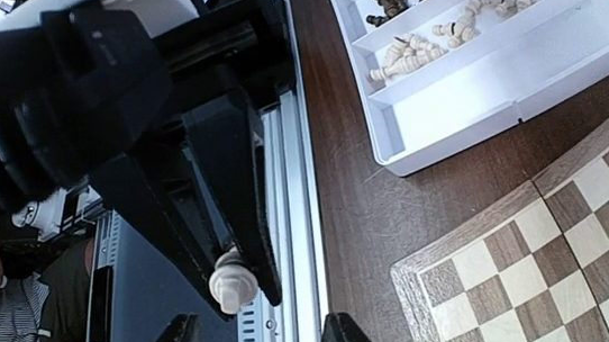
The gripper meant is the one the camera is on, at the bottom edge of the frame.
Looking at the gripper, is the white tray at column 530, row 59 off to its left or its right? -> right
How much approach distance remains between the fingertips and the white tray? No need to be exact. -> approximately 231 mm
